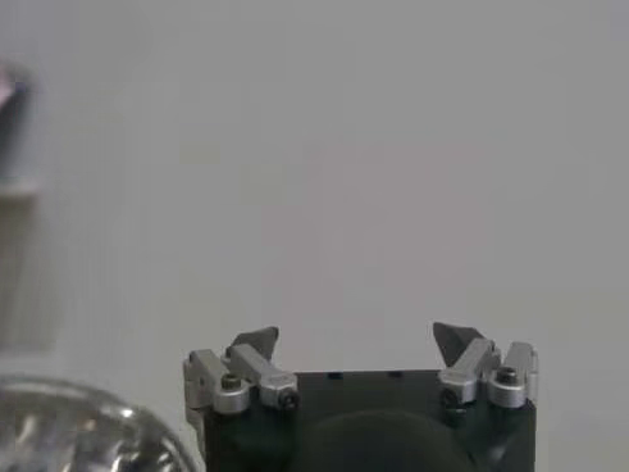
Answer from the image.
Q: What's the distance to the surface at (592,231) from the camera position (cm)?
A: 37 cm
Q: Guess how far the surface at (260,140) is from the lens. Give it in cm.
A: 44 cm
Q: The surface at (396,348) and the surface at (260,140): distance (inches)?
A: 10 in
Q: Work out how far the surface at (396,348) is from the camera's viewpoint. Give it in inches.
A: 17 in
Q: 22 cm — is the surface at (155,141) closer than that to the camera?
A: No
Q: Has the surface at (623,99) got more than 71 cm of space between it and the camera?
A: No
